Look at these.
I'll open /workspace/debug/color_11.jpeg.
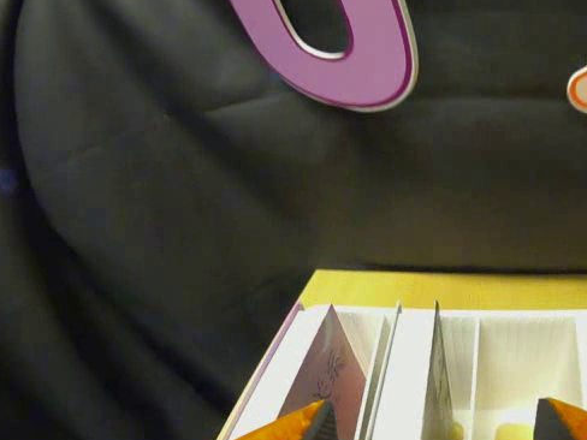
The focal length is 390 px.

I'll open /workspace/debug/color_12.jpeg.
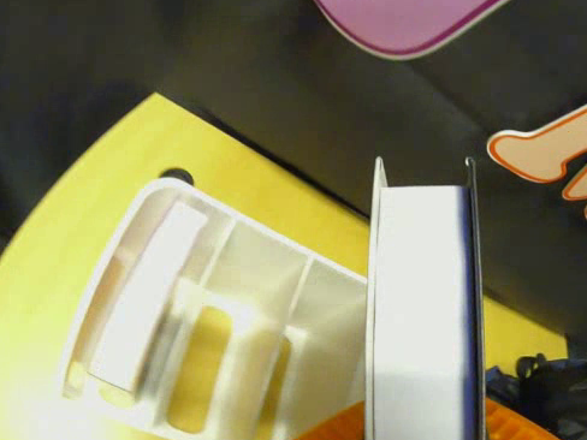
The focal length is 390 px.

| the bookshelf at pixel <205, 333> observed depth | 0.452 m |
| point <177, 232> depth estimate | 0.284 m |
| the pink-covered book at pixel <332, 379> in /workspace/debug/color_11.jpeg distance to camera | 0.266 m |
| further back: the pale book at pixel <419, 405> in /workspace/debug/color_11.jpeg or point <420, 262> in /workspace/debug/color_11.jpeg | point <420, 262> in /workspace/debug/color_11.jpeg |
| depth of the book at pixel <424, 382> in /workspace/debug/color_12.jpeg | 0.097 m |
